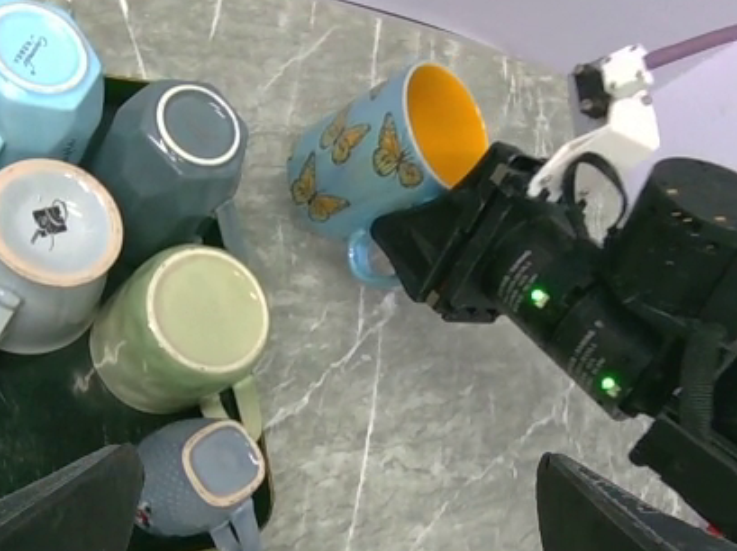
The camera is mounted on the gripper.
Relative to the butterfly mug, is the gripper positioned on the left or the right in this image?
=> left
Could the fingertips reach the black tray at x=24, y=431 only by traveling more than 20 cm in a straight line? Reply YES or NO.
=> YES
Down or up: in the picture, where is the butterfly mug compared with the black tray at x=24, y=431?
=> up
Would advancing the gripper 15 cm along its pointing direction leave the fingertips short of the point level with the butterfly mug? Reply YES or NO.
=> YES
